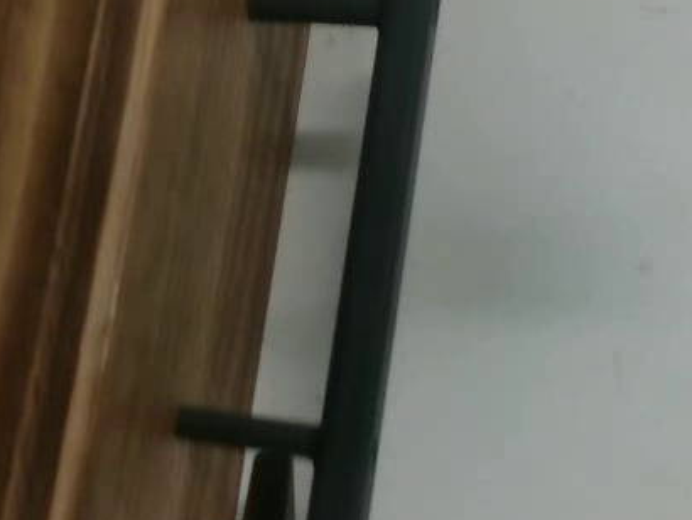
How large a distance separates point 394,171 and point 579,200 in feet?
0.27

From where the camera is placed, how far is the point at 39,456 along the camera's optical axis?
0.21 meters

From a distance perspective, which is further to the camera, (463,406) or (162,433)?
(463,406)

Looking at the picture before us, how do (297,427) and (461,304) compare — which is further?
(461,304)

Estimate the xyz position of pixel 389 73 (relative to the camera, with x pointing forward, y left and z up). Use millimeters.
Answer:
(289, -12, 52)

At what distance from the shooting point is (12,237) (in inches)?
8.63

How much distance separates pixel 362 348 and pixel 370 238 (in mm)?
31

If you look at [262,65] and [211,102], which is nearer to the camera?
[211,102]

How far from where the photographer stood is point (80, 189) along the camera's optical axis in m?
0.22

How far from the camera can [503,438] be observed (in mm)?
325

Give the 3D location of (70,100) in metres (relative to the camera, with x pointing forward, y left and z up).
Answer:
(0.228, 0.061, 0.035)

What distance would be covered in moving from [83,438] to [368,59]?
192 millimetres

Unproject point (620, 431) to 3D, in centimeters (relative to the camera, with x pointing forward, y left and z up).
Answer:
(31.8, -8.5, -5.4)

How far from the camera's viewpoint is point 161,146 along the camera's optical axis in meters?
0.25

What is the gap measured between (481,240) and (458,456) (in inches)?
2.84

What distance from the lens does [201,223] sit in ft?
0.92

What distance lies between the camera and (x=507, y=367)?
330 millimetres

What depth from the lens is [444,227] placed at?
34.6 cm

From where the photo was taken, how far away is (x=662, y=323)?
0.32 m

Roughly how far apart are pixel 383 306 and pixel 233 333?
59 mm

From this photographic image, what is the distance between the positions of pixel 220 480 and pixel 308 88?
0.14m
